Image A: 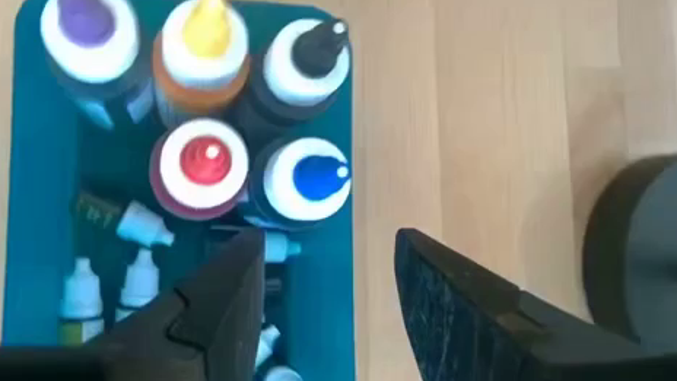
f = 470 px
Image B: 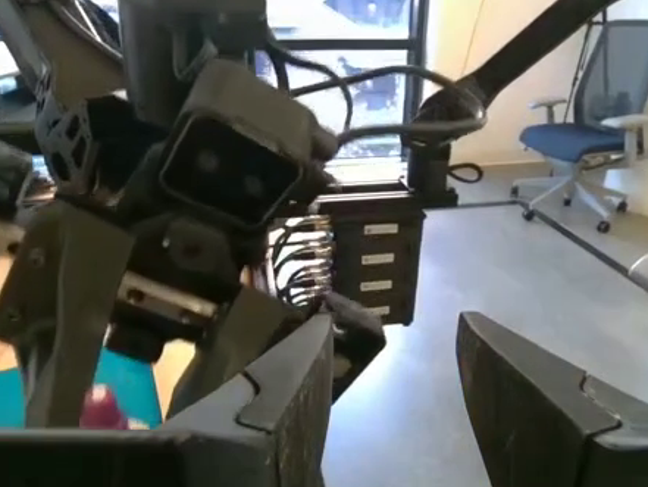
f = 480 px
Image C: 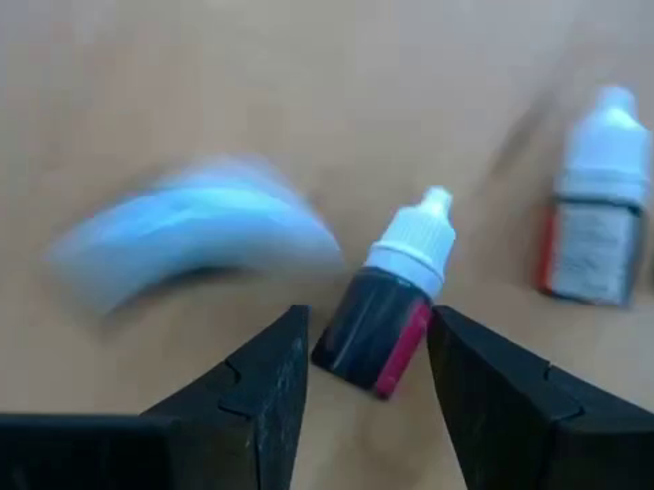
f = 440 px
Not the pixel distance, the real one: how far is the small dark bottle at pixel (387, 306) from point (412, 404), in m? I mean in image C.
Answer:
roughly 0.032m
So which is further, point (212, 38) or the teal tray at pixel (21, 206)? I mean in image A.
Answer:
The teal tray at pixel (21, 206) is farther.
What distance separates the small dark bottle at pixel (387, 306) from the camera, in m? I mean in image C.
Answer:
0.094m or so.
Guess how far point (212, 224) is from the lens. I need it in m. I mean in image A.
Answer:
The depth is 0.221m.
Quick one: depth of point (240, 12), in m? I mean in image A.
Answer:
I'd say 0.241m.
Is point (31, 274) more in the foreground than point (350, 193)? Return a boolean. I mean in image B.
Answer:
True
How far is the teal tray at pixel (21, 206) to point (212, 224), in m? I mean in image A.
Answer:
Best guess: 0.089m.
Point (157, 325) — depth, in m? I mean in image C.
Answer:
Point (157, 325) sits about 0.101m away.
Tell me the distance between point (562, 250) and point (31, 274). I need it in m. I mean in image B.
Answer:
Around 2.634m, point to point.
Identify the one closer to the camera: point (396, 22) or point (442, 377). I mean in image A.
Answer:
Looks like point (442, 377).
